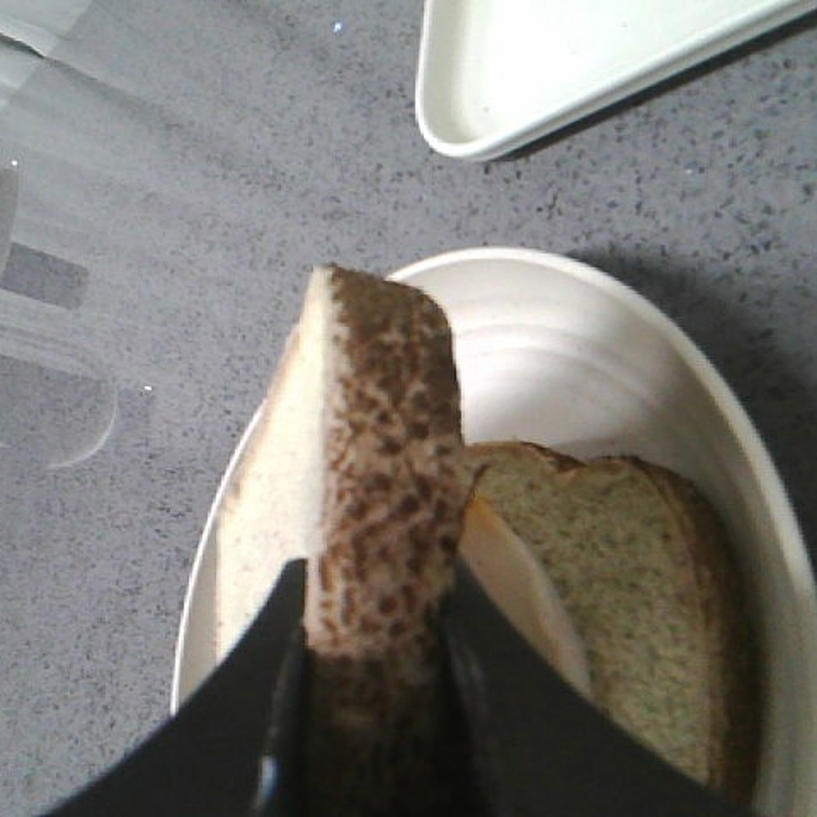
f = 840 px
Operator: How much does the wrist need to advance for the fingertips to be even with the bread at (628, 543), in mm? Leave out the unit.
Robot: 41
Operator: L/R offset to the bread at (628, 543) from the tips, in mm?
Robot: right: 47
